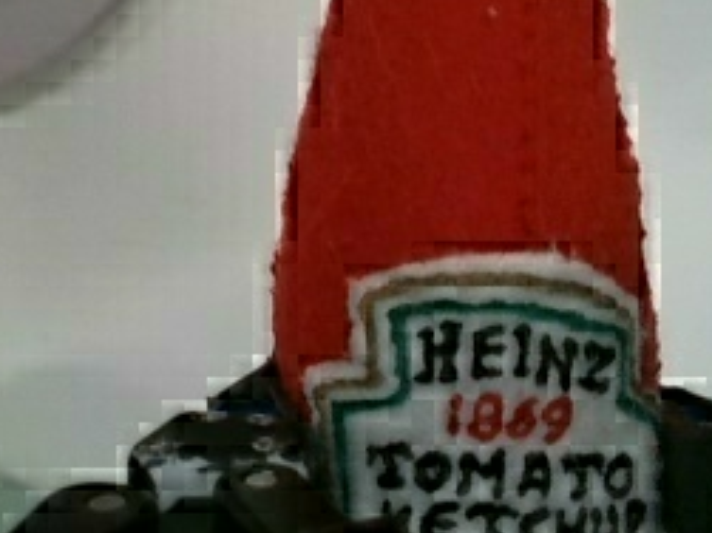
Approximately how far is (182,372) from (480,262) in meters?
0.229

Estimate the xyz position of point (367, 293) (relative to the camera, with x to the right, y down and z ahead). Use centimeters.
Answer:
(0.2, 0.4, 12.9)

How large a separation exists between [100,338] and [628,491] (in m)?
0.245

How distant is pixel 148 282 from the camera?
338mm

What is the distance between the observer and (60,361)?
33.3cm

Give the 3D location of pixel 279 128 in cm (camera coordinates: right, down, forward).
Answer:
(-3.0, -5.5, 34.6)

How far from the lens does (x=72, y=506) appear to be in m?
0.102

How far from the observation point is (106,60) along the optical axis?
34.0cm

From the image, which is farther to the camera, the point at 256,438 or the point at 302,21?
the point at 302,21

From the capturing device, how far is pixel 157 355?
0.335 meters

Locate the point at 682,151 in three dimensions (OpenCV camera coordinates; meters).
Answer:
(0.126, -0.045, 0.353)

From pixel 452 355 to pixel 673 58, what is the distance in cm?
27.0

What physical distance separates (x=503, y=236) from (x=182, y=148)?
238 mm

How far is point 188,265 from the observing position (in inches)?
13.40

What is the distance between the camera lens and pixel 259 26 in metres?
0.343

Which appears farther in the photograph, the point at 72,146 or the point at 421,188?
the point at 72,146

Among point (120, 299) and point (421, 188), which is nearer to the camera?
point (421, 188)

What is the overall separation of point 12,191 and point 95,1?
3.19 inches

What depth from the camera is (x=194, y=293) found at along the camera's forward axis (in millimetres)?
339

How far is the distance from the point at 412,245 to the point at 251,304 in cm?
21.8

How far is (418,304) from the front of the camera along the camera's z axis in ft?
0.418
